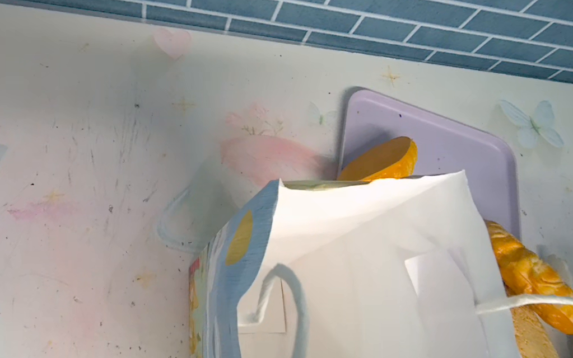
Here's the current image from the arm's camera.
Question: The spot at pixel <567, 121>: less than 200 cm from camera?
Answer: Yes.

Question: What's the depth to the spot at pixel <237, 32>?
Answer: 56.8 cm.

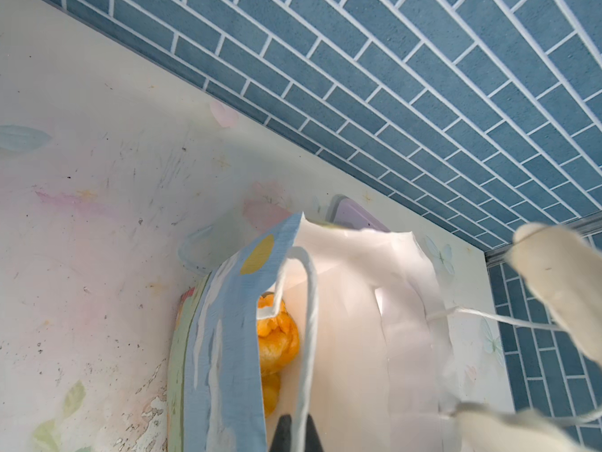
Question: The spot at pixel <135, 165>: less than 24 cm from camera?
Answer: No.

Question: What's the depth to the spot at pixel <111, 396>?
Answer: 30.6 cm.

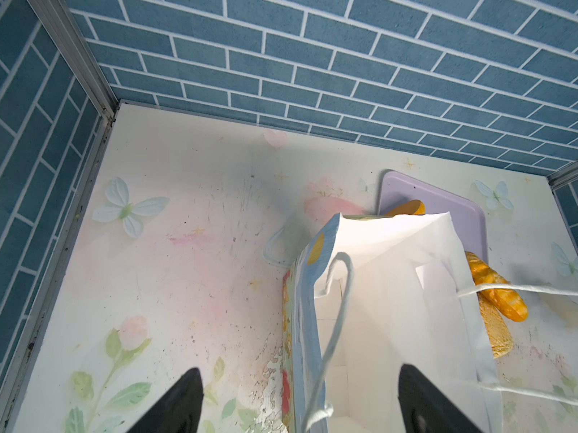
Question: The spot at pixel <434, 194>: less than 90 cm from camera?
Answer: Yes.

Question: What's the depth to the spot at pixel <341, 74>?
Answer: 47.5 cm.

